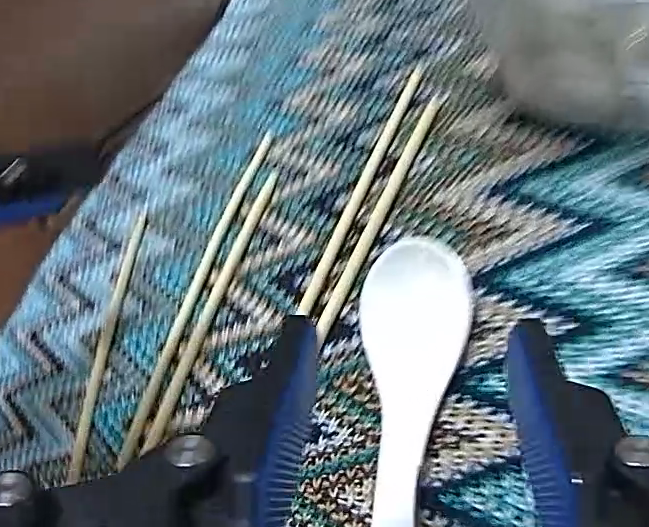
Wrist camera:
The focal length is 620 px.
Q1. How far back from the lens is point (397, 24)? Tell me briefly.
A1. Somewhere near 348 millimeters.

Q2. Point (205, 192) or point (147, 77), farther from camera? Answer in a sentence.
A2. Point (147, 77) lies farther out.

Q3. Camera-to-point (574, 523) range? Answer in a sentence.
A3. That's 69 millimeters.

